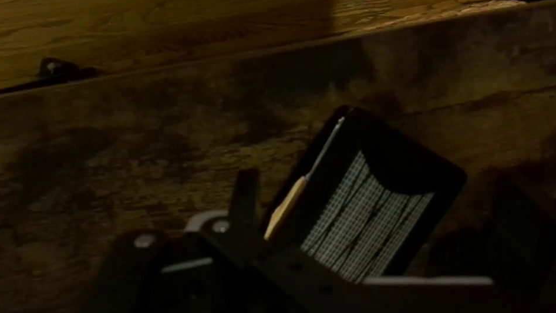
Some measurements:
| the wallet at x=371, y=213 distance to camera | 24.0cm |
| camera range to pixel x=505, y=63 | 24.9cm |
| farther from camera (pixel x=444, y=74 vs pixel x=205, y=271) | Pixel x=444, y=74 |
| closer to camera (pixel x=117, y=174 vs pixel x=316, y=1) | Pixel x=117, y=174 |
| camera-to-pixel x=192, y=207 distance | 26.3cm |
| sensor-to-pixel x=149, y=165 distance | 25.4cm |
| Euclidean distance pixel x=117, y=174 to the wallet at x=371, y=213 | 14.8cm |
